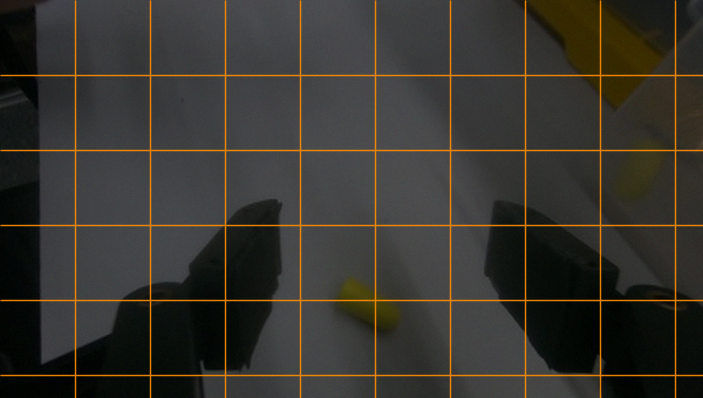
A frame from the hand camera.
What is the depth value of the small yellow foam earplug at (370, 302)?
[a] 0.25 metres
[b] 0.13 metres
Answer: b
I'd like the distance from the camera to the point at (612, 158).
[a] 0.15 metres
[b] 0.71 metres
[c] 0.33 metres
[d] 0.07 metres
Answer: a
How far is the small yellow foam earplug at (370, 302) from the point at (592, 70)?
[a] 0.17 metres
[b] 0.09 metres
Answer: a
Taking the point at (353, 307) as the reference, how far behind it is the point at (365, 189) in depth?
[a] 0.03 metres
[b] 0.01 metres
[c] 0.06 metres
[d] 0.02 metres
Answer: a
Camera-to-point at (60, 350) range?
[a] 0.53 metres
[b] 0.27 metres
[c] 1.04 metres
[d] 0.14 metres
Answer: d
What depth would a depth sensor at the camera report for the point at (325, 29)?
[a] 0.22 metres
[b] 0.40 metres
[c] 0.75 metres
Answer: a
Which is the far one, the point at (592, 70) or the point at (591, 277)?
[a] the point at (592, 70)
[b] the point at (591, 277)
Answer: a
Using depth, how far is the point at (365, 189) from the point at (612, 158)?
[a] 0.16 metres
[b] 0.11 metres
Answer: b
